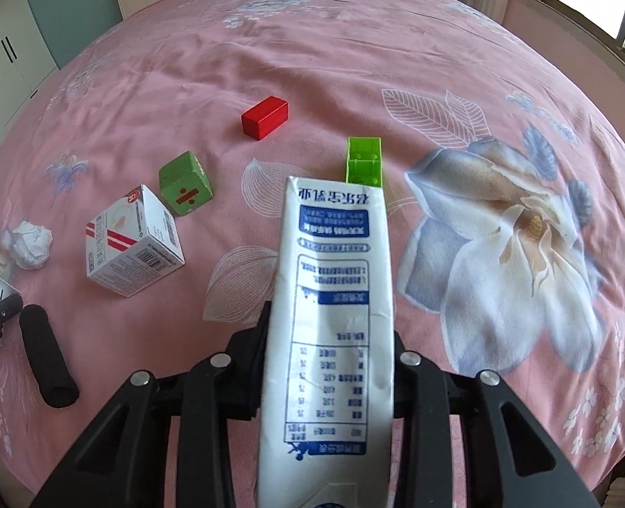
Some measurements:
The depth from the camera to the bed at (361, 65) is 9.7 inches.
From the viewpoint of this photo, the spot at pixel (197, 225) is 6.8 inches away.
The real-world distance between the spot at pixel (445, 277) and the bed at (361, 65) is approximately 9.8 inches.
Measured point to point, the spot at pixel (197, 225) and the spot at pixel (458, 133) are 8.7 inches apart.
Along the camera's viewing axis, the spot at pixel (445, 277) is 5.5 inches out.
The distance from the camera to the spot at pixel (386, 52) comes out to 10.5 inches.
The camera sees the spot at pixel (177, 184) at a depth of 6.3 inches.
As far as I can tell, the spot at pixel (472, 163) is 6.9 inches from the camera.
